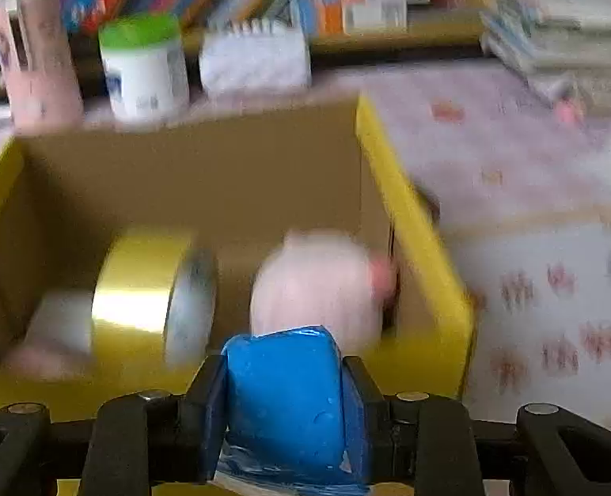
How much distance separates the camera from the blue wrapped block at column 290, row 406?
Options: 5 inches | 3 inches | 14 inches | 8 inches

5 inches

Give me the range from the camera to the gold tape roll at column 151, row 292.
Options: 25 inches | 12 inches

12 inches

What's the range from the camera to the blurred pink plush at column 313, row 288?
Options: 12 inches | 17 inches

12 inches

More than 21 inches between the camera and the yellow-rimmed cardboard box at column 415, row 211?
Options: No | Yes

No

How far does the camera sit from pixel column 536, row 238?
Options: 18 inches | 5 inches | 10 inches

18 inches

